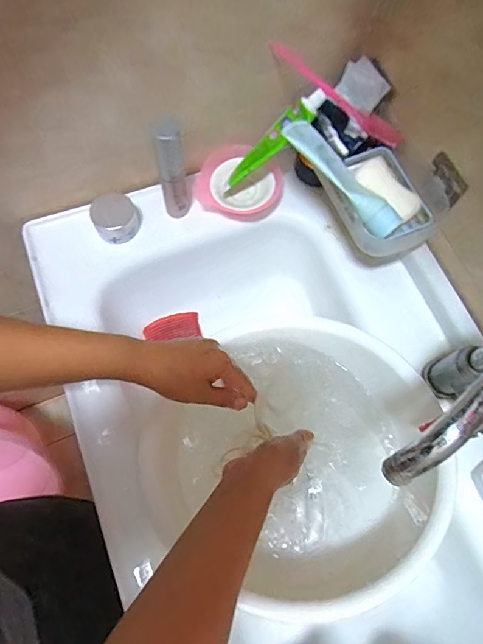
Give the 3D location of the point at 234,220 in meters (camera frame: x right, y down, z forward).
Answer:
(-0.010, -0.146, 0.617)

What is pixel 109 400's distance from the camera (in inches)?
20.62

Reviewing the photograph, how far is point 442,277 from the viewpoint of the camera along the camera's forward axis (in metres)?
0.561

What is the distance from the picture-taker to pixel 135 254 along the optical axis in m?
0.604

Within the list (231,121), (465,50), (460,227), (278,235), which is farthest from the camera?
(278,235)

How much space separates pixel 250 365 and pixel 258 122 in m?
0.341

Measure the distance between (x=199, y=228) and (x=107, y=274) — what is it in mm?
143

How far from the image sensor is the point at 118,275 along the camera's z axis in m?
0.598

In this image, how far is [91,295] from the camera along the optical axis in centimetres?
59.7

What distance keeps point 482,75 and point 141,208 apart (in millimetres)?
434

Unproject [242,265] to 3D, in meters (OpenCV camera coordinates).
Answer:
(0.001, -0.087, 0.661)

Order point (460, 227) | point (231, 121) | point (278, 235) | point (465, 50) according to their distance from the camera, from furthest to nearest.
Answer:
point (278, 235), point (231, 121), point (460, 227), point (465, 50)

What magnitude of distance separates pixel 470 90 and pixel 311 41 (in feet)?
0.649

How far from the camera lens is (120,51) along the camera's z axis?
43.6 cm

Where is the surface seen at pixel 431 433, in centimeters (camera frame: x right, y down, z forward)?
(13.4, 7.9, 30.3)

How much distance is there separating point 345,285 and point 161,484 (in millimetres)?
380

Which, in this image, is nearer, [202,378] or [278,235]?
[202,378]

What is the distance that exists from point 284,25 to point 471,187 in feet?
0.908

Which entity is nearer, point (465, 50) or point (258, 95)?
point (465, 50)

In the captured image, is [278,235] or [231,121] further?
[278,235]

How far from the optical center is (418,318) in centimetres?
59.2

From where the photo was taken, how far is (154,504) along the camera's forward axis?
1.641 feet

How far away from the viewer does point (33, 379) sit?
365 millimetres
